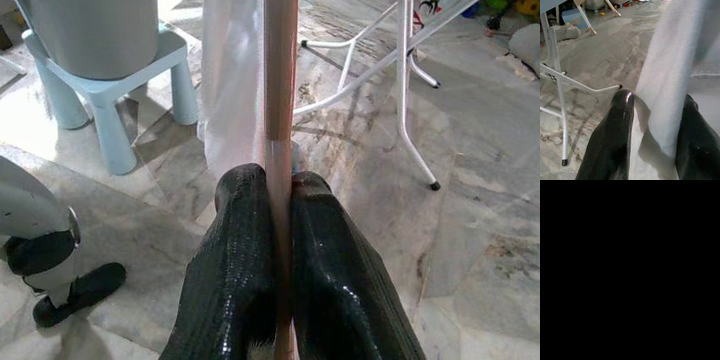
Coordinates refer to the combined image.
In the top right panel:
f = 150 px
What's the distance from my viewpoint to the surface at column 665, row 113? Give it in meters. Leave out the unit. 0.062
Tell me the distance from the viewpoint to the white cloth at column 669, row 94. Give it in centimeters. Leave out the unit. 6.4
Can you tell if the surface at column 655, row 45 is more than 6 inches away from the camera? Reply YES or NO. NO
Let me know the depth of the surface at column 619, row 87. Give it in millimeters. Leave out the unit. 1104
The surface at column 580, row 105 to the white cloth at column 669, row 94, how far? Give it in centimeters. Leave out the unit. 107.6
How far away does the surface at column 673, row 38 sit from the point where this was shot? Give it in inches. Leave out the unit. 2.9
